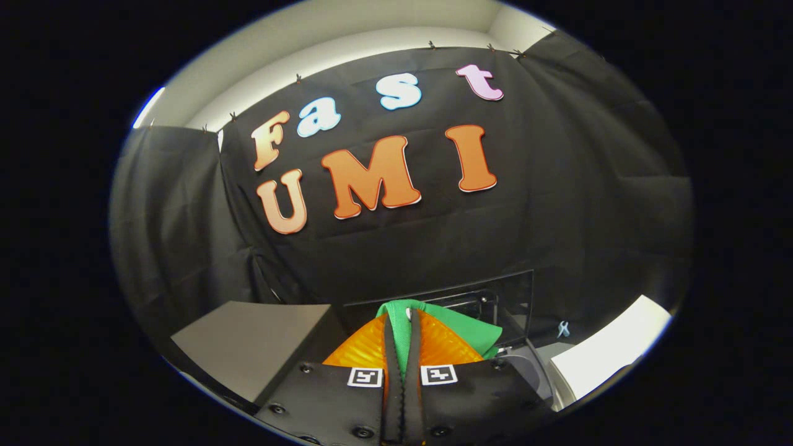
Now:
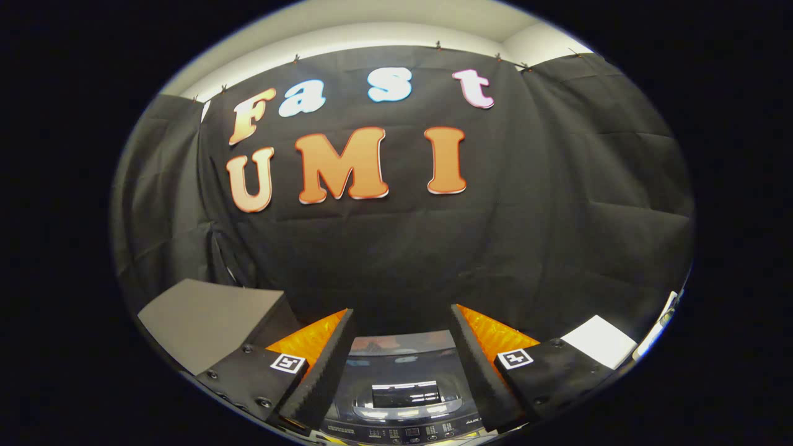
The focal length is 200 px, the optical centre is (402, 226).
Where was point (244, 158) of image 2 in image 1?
[273, 183]
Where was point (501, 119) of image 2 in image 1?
[515, 108]
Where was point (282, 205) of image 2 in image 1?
[319, 224]
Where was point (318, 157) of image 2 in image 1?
[346, 172]
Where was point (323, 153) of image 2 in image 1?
[351, 167]
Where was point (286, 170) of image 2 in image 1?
[317, 188]
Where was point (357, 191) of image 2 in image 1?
[390, 200]
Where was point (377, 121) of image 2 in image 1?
[397, 129]
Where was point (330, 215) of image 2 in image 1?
[368, 227]
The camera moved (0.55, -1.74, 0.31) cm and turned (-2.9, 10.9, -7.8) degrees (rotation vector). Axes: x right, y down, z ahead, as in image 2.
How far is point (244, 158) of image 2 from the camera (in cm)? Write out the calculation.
In image 1: (273, 183)
Lens distortion: too large to triangulate
Depth by eye ~ 67.8 cm
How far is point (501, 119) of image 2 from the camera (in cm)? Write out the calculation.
In image 1: (515, 108)
Lens distortion: too large to triangulate
Depth by eye ~ 74.7 cm
